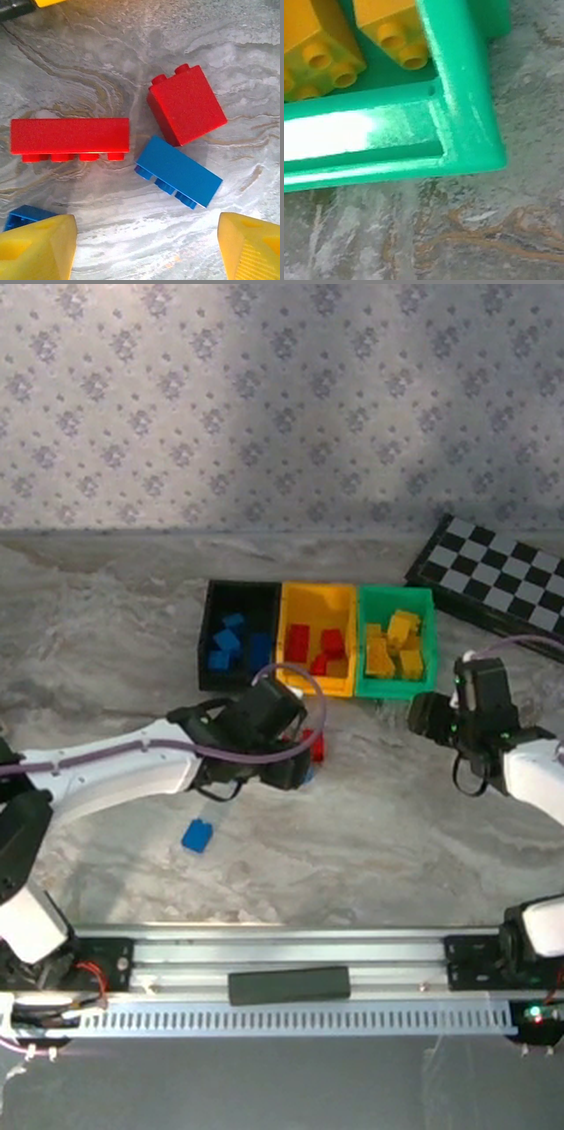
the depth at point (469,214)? Around 6.1 inches.
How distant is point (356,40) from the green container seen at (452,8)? Around 3.5 inches.
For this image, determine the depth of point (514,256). Around 5.7 inches.
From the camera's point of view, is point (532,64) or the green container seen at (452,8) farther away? Point (532,64).
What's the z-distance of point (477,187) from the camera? Around 6.2 inches.
